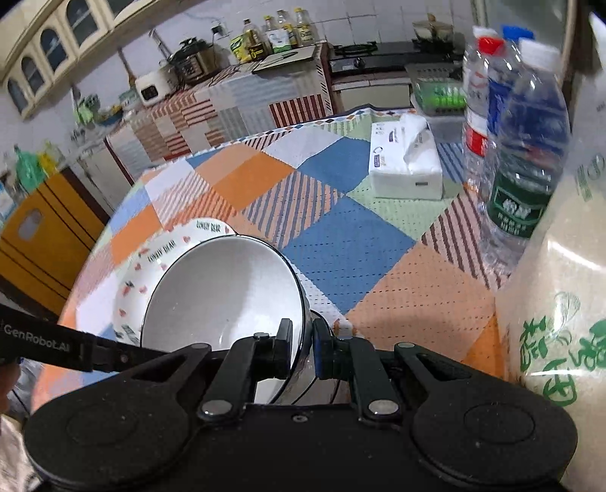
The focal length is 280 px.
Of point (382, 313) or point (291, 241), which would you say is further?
point (291, 241)

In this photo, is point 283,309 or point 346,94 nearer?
point 283,309

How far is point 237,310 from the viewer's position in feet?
0.58

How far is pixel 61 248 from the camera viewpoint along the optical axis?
581 millimetres

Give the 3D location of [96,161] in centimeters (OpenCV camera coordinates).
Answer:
(-135.3, -68.1, 144.5)

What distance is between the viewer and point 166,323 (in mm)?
166

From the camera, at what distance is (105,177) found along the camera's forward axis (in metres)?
1.55

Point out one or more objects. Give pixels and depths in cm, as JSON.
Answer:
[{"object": "white tissue pack", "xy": [407, 163], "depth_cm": 31.0}]

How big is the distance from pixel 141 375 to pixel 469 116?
1.216 ft

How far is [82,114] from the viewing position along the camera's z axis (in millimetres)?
1416

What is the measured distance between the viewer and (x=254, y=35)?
1.13m

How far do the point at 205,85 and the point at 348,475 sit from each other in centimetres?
152.4

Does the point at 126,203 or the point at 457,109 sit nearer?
the point at 457,109

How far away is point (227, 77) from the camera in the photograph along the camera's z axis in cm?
113.3

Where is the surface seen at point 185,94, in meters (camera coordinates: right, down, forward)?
(-0.589, -0.874, 1.185)

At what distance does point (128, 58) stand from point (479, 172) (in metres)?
2.07

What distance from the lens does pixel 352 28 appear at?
1110mm

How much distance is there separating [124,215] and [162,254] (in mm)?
304
